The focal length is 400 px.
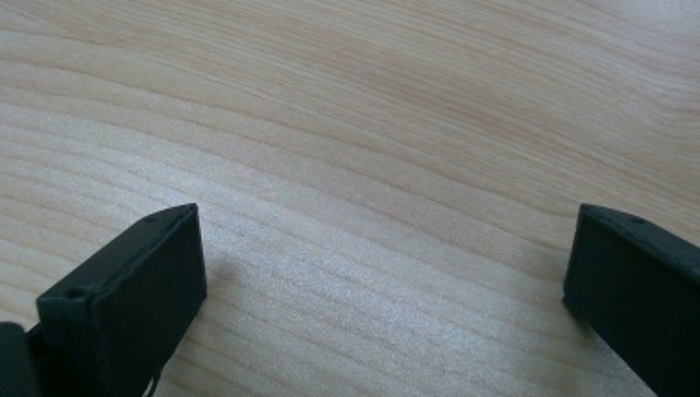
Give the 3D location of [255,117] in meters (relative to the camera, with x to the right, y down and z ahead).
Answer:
(-0.029, -0.025, 0.123)

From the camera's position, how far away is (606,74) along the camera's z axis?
131 millimetres

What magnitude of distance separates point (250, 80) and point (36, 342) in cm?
9.7

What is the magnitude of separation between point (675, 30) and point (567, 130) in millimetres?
65

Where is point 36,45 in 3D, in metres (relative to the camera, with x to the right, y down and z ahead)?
(-0.108, -0.053, 0.137)

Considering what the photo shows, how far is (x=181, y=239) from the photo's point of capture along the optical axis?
7.3 cm

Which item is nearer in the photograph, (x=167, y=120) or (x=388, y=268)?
(x=388, y=268)

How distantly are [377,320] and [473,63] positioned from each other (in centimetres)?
8.9

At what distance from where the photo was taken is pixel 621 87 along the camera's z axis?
128 millimetres

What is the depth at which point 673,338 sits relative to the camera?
0.06 meters

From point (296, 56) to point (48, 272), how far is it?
0.10 metres

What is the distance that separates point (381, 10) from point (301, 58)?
36 millimetres

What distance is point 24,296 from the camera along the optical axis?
0.10 m

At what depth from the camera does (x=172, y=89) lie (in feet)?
0.42

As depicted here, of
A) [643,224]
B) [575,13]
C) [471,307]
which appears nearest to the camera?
[643,224]

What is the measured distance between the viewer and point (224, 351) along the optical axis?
0.308 feet

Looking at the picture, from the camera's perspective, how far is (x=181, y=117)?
12.3cm

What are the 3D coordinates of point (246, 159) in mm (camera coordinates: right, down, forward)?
(-30, -11, 117)

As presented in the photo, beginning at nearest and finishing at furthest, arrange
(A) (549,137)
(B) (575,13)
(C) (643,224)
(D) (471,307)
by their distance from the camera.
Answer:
(C) (643,224) → (D) (471,307) → (A) (549,137) → (B) (575,13)

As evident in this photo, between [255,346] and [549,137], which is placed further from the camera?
[549,137]

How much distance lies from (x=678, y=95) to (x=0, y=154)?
209 mm

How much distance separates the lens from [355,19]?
5.61 inches

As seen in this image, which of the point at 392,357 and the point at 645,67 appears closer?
the point at 392,357
